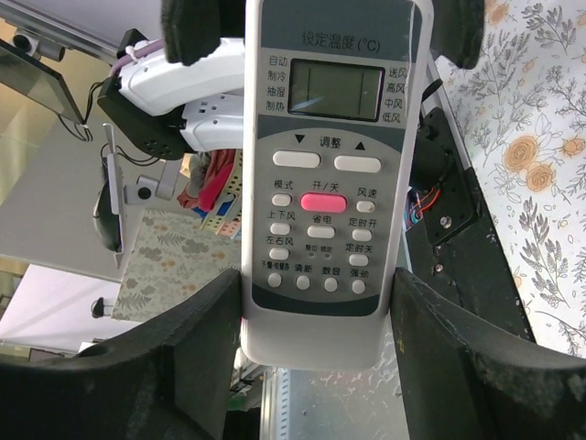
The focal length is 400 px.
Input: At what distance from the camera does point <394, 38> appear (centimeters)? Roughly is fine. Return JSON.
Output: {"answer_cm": 11}
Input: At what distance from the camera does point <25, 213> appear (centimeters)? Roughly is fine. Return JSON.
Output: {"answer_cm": 223}
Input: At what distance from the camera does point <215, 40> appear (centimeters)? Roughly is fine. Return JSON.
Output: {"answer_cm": 16}
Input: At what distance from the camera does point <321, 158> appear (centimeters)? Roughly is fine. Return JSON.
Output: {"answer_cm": 12}
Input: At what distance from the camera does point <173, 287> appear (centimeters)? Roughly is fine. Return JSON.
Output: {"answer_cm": 223}
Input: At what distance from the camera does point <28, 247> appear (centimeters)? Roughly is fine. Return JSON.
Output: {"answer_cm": 218}
